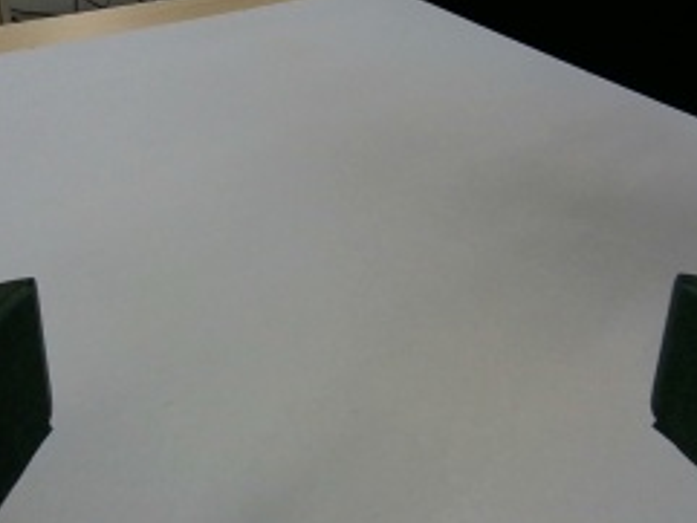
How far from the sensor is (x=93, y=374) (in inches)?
9.46

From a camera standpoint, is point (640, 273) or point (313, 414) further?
point (640, 273)

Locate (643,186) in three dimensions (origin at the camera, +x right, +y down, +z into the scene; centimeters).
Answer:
(19.8, -5.1, 43.8)

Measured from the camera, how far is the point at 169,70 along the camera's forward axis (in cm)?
44.9

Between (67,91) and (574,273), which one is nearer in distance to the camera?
(574,273)

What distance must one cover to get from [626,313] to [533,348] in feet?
0.211

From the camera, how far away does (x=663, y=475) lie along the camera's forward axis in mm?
256

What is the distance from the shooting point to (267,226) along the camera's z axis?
33.1 centimetres

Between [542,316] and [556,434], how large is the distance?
0.070 m

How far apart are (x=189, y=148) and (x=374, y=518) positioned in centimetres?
24.5

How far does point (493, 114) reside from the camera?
1.599 feet

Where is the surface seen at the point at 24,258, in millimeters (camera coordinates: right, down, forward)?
(-150, -1, 279)

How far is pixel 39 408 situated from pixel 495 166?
383mm

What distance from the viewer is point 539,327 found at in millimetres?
309

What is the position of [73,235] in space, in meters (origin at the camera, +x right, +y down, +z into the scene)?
(-0.135, -0.013, 0.298)

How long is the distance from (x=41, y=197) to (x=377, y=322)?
0.184 metres

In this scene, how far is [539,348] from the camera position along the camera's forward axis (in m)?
0.299

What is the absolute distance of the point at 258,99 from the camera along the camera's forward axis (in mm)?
440

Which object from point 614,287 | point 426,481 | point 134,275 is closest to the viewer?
point 426,481

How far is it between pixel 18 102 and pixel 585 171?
1.235ft

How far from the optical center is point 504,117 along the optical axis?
0.488 meters

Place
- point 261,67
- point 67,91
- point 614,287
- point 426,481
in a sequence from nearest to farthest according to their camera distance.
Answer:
point 426,481
point 614,287
point 67,91
point 261,67
